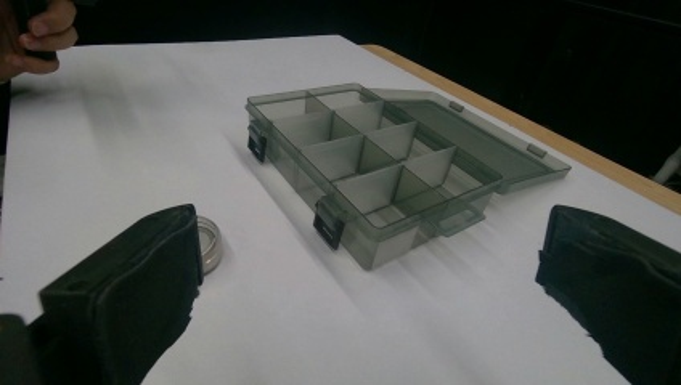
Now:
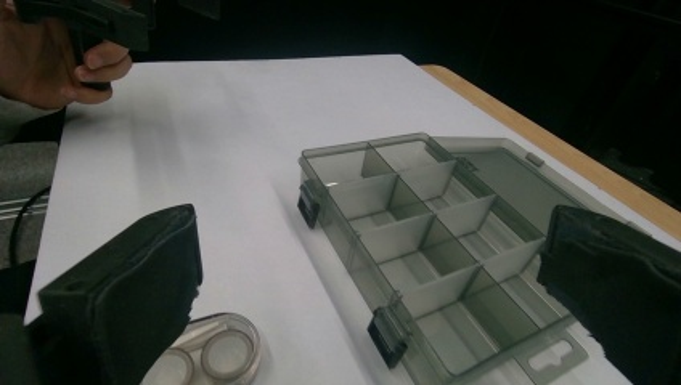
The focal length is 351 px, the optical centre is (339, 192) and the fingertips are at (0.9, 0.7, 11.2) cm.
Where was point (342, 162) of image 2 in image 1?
[286, 109]
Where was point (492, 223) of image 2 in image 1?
[418, 149]
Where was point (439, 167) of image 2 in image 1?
[370, 107]
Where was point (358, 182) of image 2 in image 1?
[300, 117]
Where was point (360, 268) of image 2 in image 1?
[306, 186]
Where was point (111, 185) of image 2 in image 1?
[69, 143]
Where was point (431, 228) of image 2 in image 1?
[364, 149]
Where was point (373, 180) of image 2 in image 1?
[312, 116]
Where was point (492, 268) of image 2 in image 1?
[414, 173]
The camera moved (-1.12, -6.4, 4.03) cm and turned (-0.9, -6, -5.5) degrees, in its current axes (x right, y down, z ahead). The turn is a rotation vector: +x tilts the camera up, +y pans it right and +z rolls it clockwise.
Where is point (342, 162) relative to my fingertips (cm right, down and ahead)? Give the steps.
Same point in image 1: (286, 109)
Lens distortion: small
Corrected for the turn = (286, 109) rotated by (0.9, 6, 5.5) degrees = (331, 101)
Disparity in y = 101 - 162 = -61 px
Pixels from centre = 101 - 192 = -91 px
Depth = (focal length × move down - pixels from centre × move ahead) / disparity = (351 × (-6.4) - (-91) × 4.03) / (-61) = (-2246.4 - (-366.73)) / (-61) = -1879.67 / (-61) = 30.8 cm
Right of the camera = (x - centre x) × depth / focal length = (342 - 339) × 30.8 / 351 = 0.3 cm
Down from the camera = (y - centre y) × depth / focal length = (162 - 192) × 30.8 / 351 = -2.6 cm
From the fingertips = (right, down, depth) - fingertips = (0.3, -2.6, 30.8) - (0.9, 0.7, 11.2) = (-0.6, -3.3, 19.6) cm
Would closing now pinch that exact spot? no
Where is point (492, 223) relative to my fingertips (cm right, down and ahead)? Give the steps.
Same point in image 1: (418, 149)
Lens distortion: small
Corrected for the turn = (418, 149) rotated by (0.9, 6, 5.5) degrees = (462, 152)
Disparity in y = 152 - 223 = -71 px
Pixels from centre = 152 - 192 = -40 px
Depth = (focal length × move down - pixels from centre × move ahead) / disparity = (351 × (-6.4) - (-40) × 4.03) / (-71) = (-2246.4 - (-161.2)) / (-71) = -2085.2 / (-71) = 29.4 cm
Right of the camera = (x - centre x) × depth / focal length = (492 - 339) × 29.4 / 351 = 12.8 cm
Down from the camera = (y - centre y) × depth / focal length = (223 - 192) × 29.4 / 351 = 2.6 cm
From the fingertips = (right, down, depth) - fingertips = (12.8, 2.6, 29.4) - (0.9, 0.7, 11.2) = (11.9, 1.9, 18.2) cm
Would closing now pinch that exact spot? no
